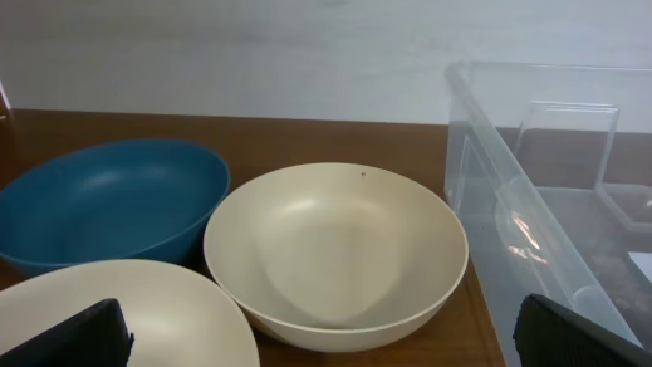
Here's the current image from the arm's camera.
How much further along its pointing direction must the tool tip go to reach the level of the blue plate located at column 117, row 201?
Options: 0.30m | 0.55m | 1.83m | 1.00m
Answer: 0.30m
In the left-right direction, how far is the blue plate located at column 117, row 201 from the fingers?
Options: 0.22m to the left | 0.22m to the right
Answer: 0.22m to the left
What's the forward offset of the white bowl located at column 334, row 243 from the fingertips along the tool axis?
Options: 0.39m | 0.09m | 0.14m | 0.24m
Answer: 0.24m
